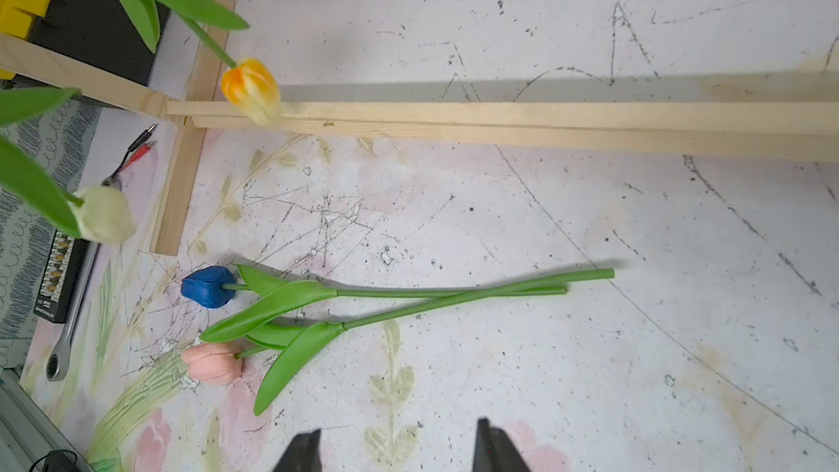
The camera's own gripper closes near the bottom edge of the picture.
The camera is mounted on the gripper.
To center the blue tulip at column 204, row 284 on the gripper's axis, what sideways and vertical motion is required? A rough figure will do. Move 16 cm to the left and 14 cm down.
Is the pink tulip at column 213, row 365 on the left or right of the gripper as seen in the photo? Going by the photo, left.
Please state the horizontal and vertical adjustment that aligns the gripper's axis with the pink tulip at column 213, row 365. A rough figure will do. The alignment correction needed for the pink tulip at column 213, row 365 in the tool frame is 14 cm to the left and 18 cm down.
